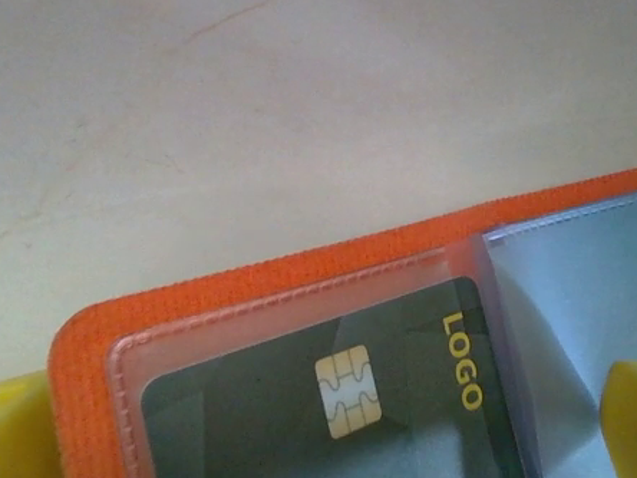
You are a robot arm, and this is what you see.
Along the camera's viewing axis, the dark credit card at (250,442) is 3.2 inches out.
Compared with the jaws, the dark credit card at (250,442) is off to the left.
